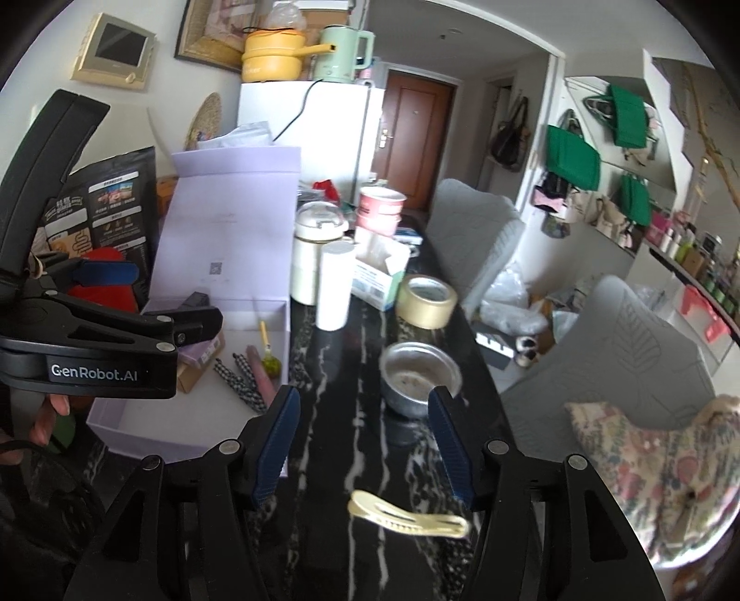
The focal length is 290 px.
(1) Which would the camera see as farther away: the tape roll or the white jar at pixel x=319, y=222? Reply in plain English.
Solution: Comparing the tape roll with the white jar at pixel x=319, y=222, the object at greater depth is the tape roll.
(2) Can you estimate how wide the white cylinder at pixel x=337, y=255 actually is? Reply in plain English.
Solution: In reality, the white cylinder at pixel x=337, y=255 is 4.6 cm wide.
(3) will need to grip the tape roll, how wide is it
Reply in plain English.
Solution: The physical width of the tape roll comes out to 9.6 cm.
